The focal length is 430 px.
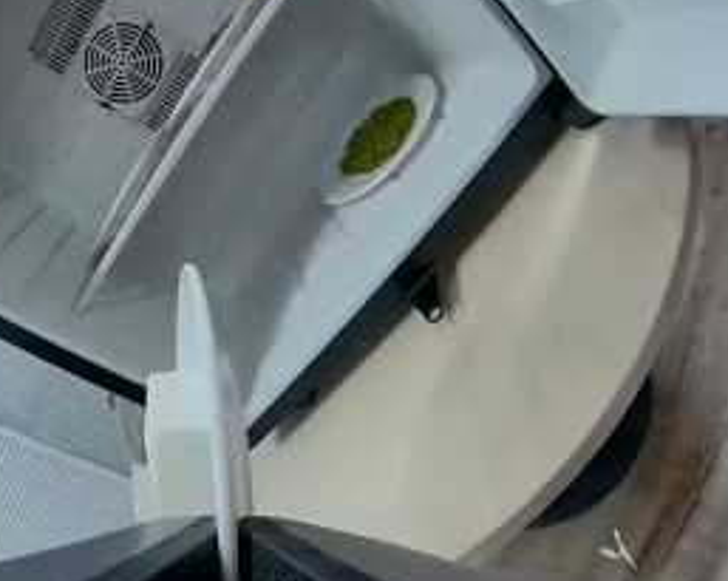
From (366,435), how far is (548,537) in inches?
29.84

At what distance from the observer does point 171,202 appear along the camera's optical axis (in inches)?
17.42

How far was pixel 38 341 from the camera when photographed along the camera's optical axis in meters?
0.256

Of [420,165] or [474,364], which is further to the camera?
[420,165]

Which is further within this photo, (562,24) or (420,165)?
(420,165)

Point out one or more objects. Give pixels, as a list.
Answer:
- plate (196, 364)

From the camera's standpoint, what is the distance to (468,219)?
0.337 m

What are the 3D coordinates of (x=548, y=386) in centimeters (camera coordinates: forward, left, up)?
(25.2, -10.9, -5.4)

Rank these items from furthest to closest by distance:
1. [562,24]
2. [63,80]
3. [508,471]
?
[63,80] > [508,471] > [562,24]

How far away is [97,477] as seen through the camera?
1.170 meters

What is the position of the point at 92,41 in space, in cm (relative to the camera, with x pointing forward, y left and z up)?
(33.4, 25.1, 25.6)

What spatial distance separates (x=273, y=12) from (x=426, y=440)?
0.307 meters

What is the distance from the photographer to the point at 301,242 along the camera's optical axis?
44.0cm

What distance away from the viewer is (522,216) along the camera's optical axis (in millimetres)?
332

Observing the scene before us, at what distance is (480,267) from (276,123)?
0.264 m

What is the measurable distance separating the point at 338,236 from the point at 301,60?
7.72 inches

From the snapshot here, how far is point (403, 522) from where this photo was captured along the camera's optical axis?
0.265m

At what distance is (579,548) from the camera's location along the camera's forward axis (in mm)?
787
